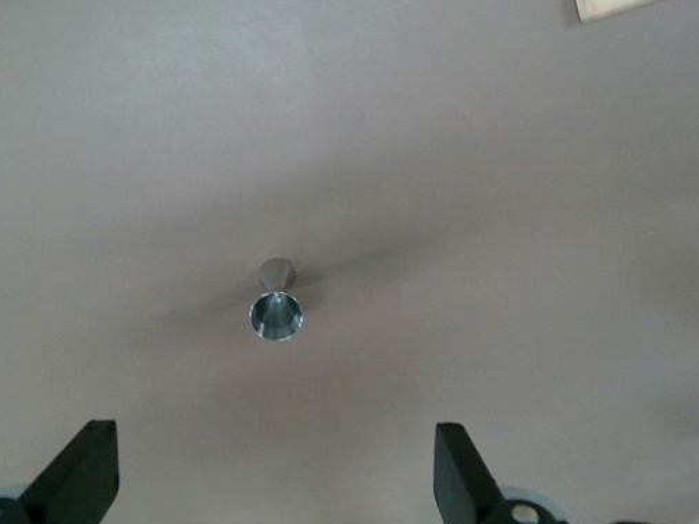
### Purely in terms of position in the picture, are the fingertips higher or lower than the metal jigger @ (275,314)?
In the picture, the fingertips appear lower than the metal jigger @ (275,314).

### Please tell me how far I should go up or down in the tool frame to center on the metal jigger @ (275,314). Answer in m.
You'd move 0.049 m down.

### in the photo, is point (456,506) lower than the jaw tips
Yes.

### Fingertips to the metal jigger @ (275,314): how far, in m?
About 0.340 m from the metal jigger @ (275,314).

